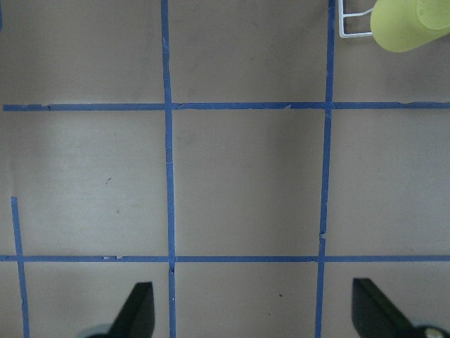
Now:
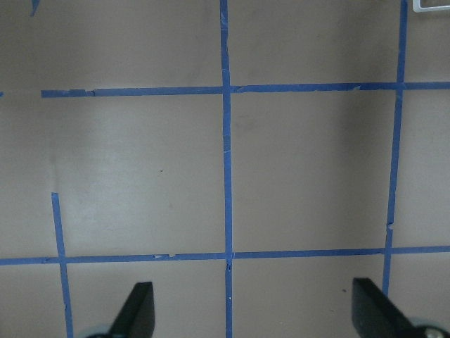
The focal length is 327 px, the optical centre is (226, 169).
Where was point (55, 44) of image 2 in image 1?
[16, 64]
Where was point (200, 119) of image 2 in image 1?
[145, 132]
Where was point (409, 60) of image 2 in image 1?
[336, 82]
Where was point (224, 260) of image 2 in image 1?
[167, 263]
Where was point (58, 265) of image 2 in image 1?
[16, 263]
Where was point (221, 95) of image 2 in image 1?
[163, 111]
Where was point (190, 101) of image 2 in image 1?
[135, 116]
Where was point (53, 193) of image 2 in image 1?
[12, 198]
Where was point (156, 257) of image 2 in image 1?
[105, 258]
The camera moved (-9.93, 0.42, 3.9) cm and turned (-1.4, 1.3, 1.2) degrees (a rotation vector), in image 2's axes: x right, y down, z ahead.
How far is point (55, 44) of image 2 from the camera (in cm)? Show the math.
In image 1: (16, 64)
Lens distortion: small
With the camera's turn undone = (16, 64) rotated by (1.4, -1.3, -1.2) degrees = (1, 58)
Parallax in x = 1 − 55 = -54 px
Pixels from centre = 1 − 226 = -225 px
Depth = (focal length × move right − pixels from centre × move ahead) / parallax = (327 × (-9.93) − (-225) × 3.9) / (-54) = (-3247.11 − (-877.5)) / (-54) = -2369.61 / (-54) = 43.9 cm
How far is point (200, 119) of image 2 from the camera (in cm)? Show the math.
In image 1: (145, 132)
Lens distortion: small
With the camera's turn undone = (145, 132) rotated by (1.4, -1.3, -1.2) degrees = (136, 125)
Parallax in x = 136 − 200 = -64 px
Pixels from centre = 136 − 226 = -90 px
Depth = (focal length × move right − pixels from centre × move ahead) / parallax = (327 × (-9.93) − (-90) × 3.9) / (-64) = (-3247.11 − (-351)) / (-64) = -2896.11 / (-64) = 45.3 cm
